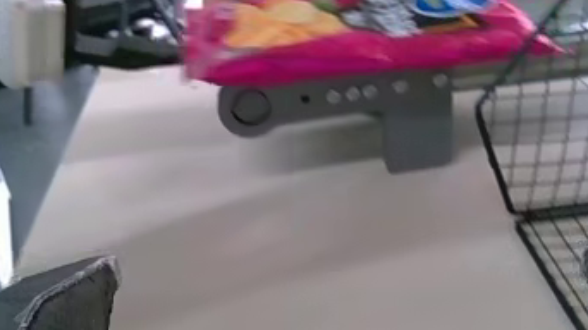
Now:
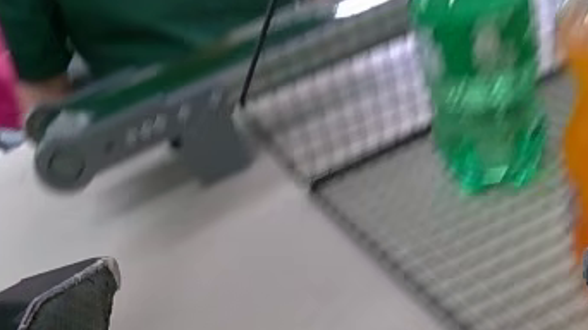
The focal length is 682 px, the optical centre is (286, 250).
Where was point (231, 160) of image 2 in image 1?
[433, 157]
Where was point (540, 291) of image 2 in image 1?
out of view
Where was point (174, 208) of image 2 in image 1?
[351, 185]
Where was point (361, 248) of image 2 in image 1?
[568, 323]
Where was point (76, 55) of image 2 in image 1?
out of view
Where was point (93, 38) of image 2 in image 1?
out of view
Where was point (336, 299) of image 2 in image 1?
out of view
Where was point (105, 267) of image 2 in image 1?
on the gripper
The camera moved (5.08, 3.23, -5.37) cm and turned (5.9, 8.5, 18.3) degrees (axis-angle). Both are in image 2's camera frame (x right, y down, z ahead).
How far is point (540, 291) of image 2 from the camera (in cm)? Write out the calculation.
In image 1: out of view, so can't triangulate
Estimated depth ≈ 30.2 cm
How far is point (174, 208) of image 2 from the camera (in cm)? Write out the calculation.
In image 1: (351, 185)
Lens distortion: small
Corrected for the turn = (351, 185) rotated by (-5.9, -8.5, -18.3) degrees = (239, 253)
Parallax in x = 239 − 174 = 65 px
Pixels from centre = 239 − 286 = -47 px
Depth = (focal length × move right − pixels from centre × move ahead) / parallax = (682 × 5.08 − (-47) × (-5.37)) / 65 = (3464.56 − 252.39) / 65 = 3212.17 / 65 = 49.4 cm
